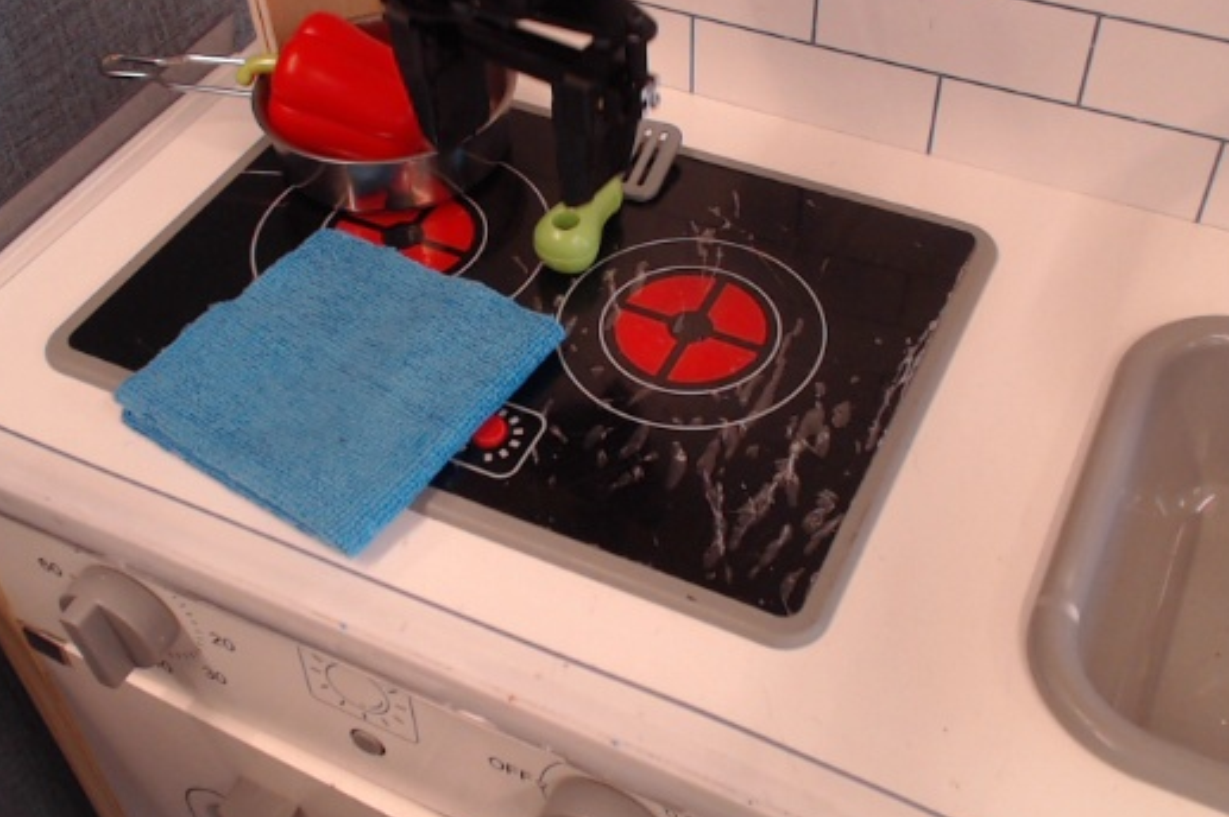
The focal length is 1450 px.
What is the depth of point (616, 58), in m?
0.417
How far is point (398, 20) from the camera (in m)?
0.443
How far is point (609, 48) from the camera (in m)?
0.419
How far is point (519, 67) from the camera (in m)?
0.438
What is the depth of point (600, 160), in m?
0.450
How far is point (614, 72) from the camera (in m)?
0.419
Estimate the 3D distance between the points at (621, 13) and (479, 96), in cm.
8.4
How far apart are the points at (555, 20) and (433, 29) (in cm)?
5.3
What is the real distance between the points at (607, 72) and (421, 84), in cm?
7.1
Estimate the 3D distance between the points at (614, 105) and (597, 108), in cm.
0.7
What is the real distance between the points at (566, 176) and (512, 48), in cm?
4.2
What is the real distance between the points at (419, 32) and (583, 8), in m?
0.058
